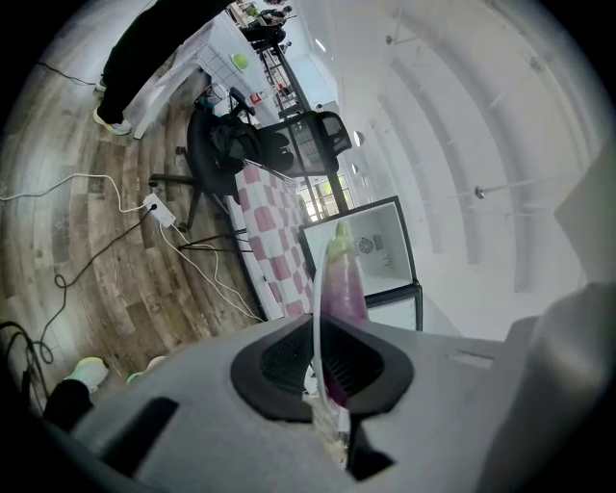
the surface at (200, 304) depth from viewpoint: 82.4 cm
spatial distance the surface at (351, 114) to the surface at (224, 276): 657.8 cm
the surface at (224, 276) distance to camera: 109.2 cm
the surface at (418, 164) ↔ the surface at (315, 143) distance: 411.1 cm
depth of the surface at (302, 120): 88.6 cm
